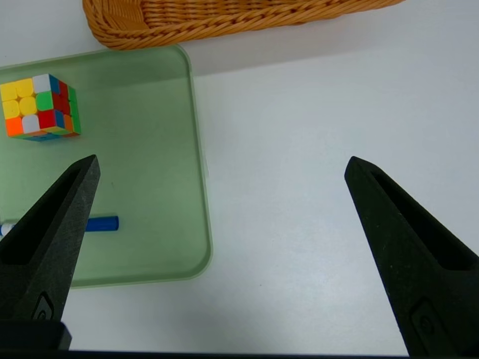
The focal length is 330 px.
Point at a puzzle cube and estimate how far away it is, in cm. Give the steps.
Pixel: (38, 98)
Endpoints: (3, 113), (76, 102)
Size in pixels = √((76 − 3)² + (113 − 102)²) = 74 px
Real size ≈ 7.6 cm
Distance = focal length × real size / size in pixels = 330 × 7.6 / 74 = 33.9 cm
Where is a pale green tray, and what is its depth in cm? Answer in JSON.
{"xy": [133, 84], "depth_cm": 37.6}
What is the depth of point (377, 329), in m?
0.351
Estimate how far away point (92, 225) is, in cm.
36.9
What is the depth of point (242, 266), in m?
0.366
